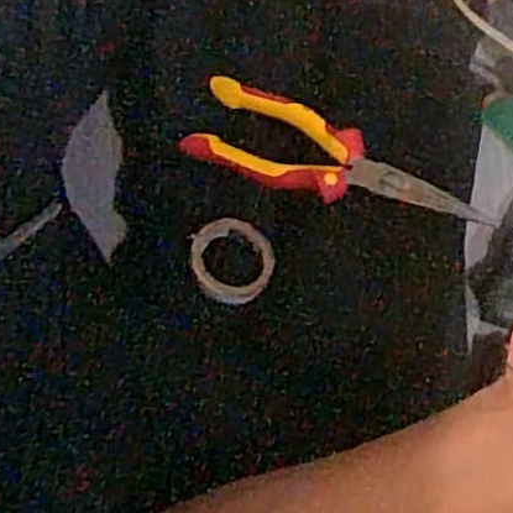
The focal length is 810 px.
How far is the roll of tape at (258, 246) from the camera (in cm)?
49.8
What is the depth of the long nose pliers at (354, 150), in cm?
49.7
